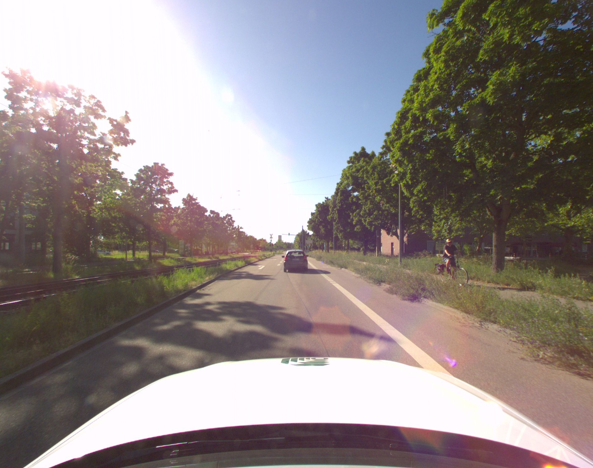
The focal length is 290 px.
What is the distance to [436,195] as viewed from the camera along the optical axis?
1363 cm

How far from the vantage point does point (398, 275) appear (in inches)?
393

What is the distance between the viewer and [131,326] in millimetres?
5963

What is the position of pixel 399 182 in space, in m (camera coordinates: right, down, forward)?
(5.10, -2.49, 14.30)

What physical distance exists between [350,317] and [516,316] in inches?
118

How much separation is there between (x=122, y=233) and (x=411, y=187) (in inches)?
1935

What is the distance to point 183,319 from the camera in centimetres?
646

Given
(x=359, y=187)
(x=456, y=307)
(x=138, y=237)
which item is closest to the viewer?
(x=456, y=307)

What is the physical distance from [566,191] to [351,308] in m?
11.8

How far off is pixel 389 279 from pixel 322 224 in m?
53.0

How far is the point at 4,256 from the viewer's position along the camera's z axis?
3266 cm

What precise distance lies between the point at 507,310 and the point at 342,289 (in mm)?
6328

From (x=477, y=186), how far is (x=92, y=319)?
13.6 m

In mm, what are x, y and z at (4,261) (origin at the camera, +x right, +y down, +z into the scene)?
(-27189, 2602, 27297)

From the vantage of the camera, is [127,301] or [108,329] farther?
[127,301]

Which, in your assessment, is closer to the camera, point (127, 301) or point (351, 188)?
point (127, 301)

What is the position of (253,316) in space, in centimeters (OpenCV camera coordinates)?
(-100, 189, 666)

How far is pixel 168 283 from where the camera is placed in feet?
34.5

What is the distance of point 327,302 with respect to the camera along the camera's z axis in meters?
8.18

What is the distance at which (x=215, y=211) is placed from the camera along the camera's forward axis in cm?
5302

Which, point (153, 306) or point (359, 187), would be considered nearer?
point (153, 306)

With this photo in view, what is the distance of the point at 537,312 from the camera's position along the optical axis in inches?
174

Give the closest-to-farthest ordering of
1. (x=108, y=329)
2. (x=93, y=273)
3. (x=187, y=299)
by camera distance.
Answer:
(x=108, y=329) → (x=187, y=299) → (x=93, y=273)
